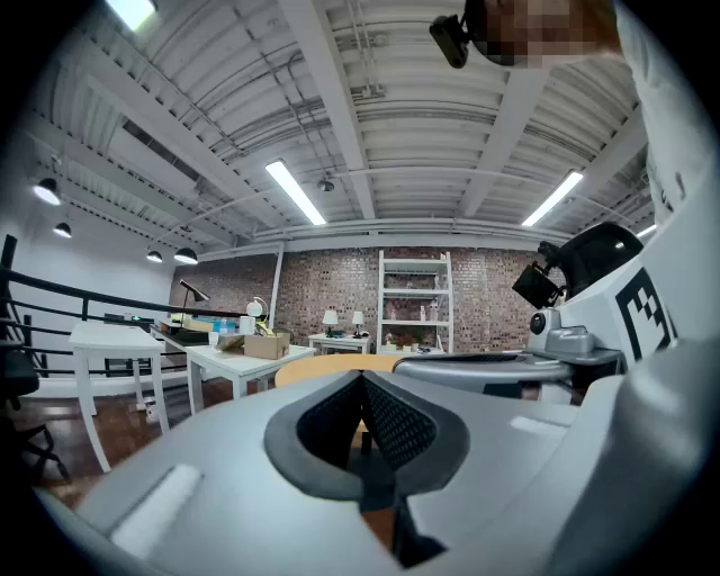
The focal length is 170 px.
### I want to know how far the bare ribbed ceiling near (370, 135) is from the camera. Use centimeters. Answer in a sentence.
The bare ribbed ceiling near (370, 135) sits about 150 centimeters away.

